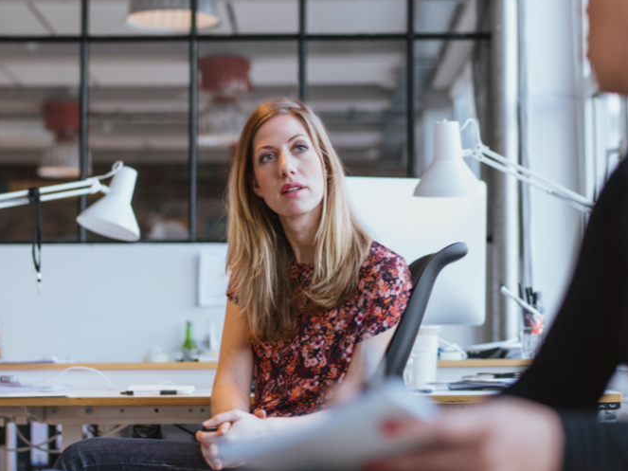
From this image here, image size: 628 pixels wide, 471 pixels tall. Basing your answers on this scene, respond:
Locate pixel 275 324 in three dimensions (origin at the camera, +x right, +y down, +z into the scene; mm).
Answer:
(-100, 231, 2168)

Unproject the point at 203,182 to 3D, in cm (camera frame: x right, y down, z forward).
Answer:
(-74, -35, 559)

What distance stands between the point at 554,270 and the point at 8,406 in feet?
11.8

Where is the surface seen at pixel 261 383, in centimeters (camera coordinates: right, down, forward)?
(-13, 38, 217)

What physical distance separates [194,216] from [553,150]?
2.36 meters

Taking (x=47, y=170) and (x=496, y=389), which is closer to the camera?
(x=496, y=389)

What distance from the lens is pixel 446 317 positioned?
2.69m

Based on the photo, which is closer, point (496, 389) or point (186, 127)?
point (496, 389)

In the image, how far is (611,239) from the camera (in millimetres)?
1047

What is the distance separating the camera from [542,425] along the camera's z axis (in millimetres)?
670

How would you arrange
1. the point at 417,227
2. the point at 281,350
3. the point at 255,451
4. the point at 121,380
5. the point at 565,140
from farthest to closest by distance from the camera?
the point at 565,140 > the point at 121,380 > the point at 417,227 > the point at 281,350 > the point at 255,451

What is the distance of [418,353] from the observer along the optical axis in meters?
2.47

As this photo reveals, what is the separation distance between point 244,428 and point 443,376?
124 cm

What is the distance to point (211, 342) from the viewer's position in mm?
5071

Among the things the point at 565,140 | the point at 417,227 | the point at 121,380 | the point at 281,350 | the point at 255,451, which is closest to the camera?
the point at 255,451

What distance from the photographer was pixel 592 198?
15.5 ft

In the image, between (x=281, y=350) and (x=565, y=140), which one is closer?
(x=281, y=350)

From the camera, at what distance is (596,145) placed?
5075 mm

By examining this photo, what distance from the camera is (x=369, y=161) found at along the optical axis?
559 cm

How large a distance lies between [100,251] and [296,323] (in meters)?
3.46

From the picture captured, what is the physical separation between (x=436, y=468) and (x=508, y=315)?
4471 mm

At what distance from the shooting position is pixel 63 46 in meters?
5.77

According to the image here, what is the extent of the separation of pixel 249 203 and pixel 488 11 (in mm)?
3721
